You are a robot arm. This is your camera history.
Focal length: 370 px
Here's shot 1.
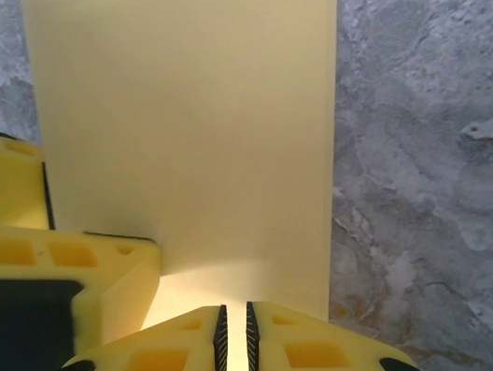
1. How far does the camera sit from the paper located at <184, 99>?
9.4 centimetres
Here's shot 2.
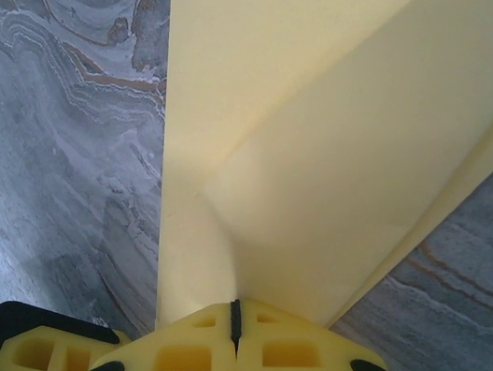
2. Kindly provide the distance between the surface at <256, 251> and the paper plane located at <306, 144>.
2.8 centimetres
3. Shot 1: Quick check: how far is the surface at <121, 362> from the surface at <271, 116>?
6.1 centimetres
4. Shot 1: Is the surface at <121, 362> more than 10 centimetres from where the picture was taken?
Nope
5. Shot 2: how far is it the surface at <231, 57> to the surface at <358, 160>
3.6 centimetres
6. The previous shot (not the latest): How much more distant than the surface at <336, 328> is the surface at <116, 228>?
3.6 centimetres
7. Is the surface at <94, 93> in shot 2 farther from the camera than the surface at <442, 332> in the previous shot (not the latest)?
Yep
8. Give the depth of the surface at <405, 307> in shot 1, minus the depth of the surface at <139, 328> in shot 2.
-4.2 centimetres
